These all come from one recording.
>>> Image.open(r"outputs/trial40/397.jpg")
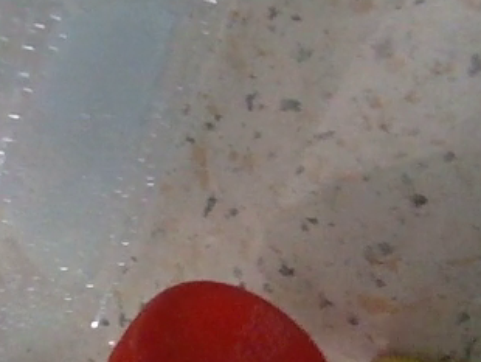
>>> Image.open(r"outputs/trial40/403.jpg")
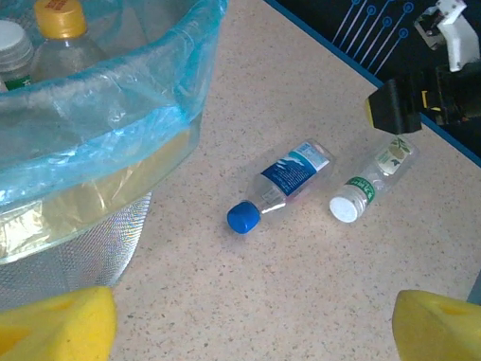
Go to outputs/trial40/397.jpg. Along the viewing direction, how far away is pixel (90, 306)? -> Approx. 13.0 centimetres
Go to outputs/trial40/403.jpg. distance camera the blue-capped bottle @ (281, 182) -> Approx. 40.8 centimetres
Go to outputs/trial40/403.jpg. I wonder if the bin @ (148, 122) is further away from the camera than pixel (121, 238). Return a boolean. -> False
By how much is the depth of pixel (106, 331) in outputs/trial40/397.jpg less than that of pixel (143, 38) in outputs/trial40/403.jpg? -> 13.8 centimetres
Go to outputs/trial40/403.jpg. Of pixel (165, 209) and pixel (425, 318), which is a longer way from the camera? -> Pixel (165, 209)
